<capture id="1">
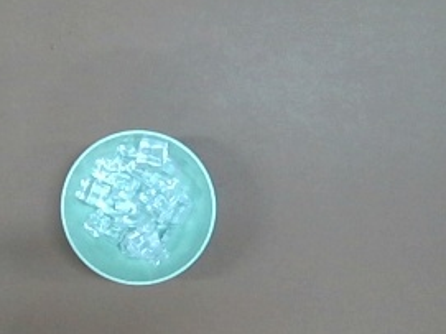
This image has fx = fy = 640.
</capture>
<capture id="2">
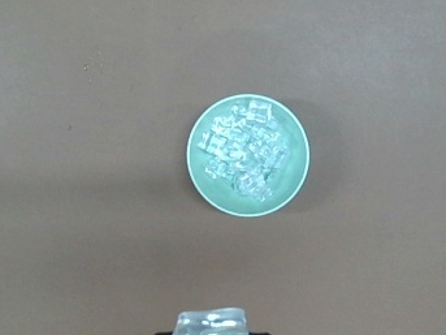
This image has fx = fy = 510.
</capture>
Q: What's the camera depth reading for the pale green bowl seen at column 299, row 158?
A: 55.8 cm.
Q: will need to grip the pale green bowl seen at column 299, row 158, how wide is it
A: 13.7 cm.
